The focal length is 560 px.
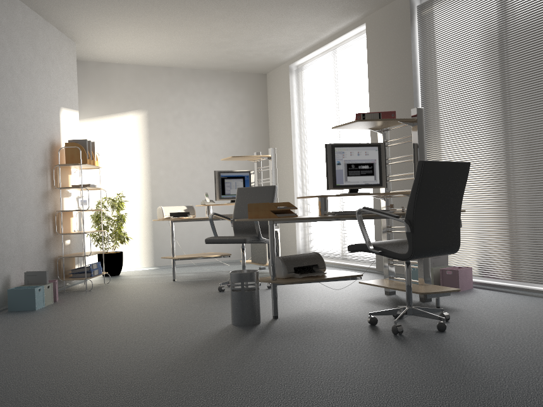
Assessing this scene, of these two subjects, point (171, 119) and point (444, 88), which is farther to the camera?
point (171, 119)

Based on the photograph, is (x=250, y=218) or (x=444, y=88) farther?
(x=444, y=88)

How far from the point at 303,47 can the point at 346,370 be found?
5.78 m

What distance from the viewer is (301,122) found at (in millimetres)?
8240

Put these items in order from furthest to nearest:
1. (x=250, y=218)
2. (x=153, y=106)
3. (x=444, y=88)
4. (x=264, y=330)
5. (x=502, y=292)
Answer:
(x=153, y=106) → (x=444, y=88) → (x=502, y=292) → (x=250, y=218) → (x=264, y=330)

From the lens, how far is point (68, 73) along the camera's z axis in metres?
6.83

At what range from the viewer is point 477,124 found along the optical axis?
202 inches

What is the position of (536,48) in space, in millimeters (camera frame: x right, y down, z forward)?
(2147, -1258, 4525)

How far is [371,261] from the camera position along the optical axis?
22.5ft

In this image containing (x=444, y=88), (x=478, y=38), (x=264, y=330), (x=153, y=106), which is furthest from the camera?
(x=153, y=106)

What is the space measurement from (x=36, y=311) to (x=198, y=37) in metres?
3.89

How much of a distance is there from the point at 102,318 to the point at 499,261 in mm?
3407

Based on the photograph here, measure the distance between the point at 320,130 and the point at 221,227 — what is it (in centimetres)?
217

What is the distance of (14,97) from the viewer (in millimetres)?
5443

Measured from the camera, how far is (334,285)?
5.67 m

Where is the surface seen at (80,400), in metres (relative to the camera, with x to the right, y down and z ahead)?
(-0.83, 0.86, 2.45)

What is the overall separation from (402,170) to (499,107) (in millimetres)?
1363

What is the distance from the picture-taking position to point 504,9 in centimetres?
482

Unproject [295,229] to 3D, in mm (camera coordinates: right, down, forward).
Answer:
(359, 383, 8359)

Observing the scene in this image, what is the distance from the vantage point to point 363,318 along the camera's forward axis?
395 centimetres

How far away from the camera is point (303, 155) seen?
27.4ft

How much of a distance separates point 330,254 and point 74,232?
133 inches

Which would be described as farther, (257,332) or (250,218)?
(250,218)
